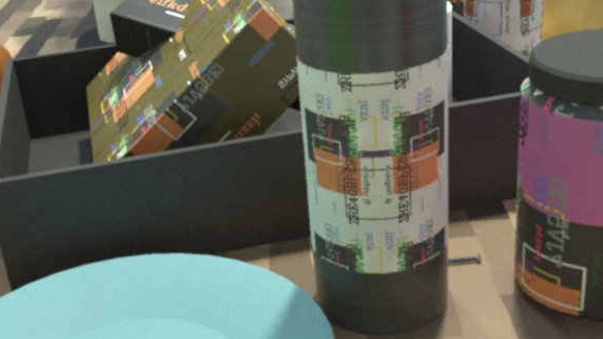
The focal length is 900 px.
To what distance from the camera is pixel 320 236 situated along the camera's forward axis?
483 mm

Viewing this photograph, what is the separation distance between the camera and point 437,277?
490mm

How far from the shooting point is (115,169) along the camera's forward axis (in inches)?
21.41

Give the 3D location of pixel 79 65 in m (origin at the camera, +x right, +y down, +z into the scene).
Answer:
(-0.190, -0.090, 0.770)

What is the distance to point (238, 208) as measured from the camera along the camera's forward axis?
1.884ft

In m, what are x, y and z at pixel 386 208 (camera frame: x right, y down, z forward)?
(0.043, 0.020, 0.456)

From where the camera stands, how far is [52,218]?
0.547 m

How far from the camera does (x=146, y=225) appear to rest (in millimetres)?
564

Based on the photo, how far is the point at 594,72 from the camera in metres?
0.438

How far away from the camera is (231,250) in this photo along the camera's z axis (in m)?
0.585

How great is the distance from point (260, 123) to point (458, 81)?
256 mm

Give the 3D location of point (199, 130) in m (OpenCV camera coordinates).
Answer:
(-0.066, -0.025, 0.580)

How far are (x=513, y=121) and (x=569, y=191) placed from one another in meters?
0.147

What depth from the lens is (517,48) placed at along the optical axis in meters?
0.768
